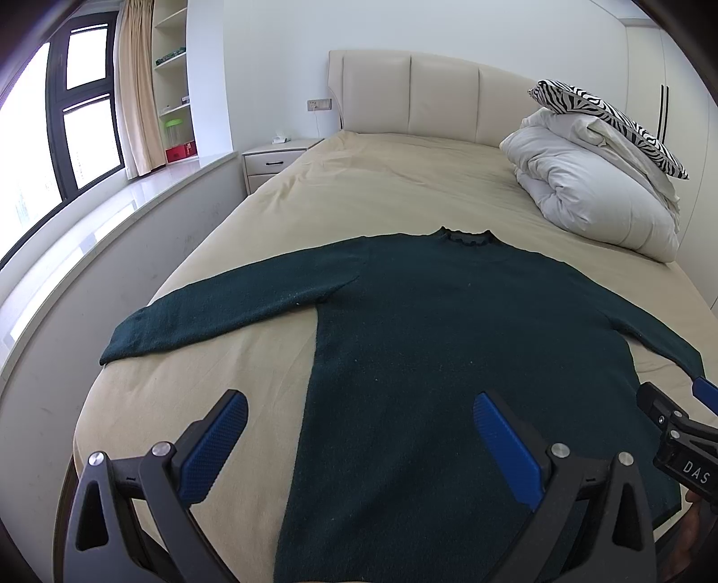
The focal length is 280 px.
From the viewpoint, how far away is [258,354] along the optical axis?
28.4 centimetres

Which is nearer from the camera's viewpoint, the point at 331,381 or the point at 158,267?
the point at 331,381

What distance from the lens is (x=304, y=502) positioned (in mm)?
181

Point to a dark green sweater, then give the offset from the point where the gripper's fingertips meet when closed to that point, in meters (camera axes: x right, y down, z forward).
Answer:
[426, 341], offset (0.075, -0.001, 0.172)

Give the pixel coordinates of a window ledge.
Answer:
[112,215]

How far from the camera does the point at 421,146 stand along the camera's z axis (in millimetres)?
1270

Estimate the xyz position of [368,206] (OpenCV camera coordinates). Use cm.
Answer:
(1.9, -22.6, 57.1)

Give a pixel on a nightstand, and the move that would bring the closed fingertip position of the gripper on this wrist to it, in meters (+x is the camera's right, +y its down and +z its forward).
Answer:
[278,157], offset (-0.522, -1.023, 1.396)

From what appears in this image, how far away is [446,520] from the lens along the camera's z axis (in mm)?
167

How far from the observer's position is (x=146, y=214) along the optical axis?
0.917 m

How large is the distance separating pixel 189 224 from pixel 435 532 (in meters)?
1.583

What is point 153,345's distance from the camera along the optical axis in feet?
0.930

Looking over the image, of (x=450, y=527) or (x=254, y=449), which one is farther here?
(x=254, y=449)

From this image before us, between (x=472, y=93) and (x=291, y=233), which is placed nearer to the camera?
(x=291, y=233)

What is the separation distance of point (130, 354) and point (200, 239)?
1298 mm

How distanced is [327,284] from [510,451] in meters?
0.311

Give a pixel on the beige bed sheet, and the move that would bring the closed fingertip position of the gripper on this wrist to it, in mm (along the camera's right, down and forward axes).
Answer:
(359, 193), offset (-1, -320, 498)

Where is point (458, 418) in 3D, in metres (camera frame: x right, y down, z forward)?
(0.093, 0.101, 0.235)

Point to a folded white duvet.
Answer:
(597, 189)

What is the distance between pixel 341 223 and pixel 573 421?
491 mm

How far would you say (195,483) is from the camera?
63 mm

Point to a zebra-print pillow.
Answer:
(615, 121)

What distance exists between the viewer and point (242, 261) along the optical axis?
0.415m
